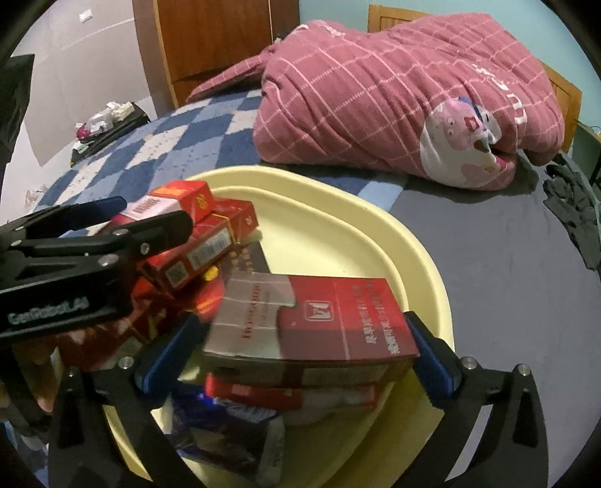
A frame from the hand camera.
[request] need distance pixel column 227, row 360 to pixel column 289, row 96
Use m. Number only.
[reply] 0.230
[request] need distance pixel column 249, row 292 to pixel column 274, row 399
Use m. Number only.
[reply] 0.053
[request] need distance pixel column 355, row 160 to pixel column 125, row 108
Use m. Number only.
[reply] 1.381
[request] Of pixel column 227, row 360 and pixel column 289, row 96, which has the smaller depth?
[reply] pixel column 227, row 360
